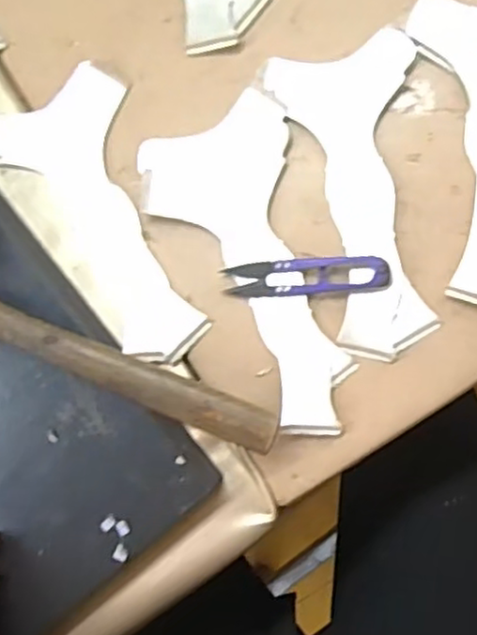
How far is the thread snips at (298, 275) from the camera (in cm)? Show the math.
Edges: (226, 278), (391, 271)
Real size ≈ 10.1 cm
Size in pixels = √((391 - 226)² + (278 - 271)²) = 165 px
Focal length ≈ 670 px
Depth = focal length · real size / size in pixels = 670 · 10.1 / 165 = 41.0 cm
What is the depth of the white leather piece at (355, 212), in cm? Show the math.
Edges: (309, 63), (391, 361)
Real size ≈ 18.8 cm
Size in pixels = √((391 - 309)² + (361 - 63)²) = 309 px
Depth = focal length · real size / size in pixels = 670 · 18.8 / 309 = 40.8 cm
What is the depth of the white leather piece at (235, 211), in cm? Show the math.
Edges: (243, 93), (335, 437)
Real size ≈ 21.9 cm
Size in pixels = √((335 - 243)² + (437 - 93)²) = 356 px
Depth = focal length · real size / size in pixels = 670 · 21.9 / 356 = 41.2 cm
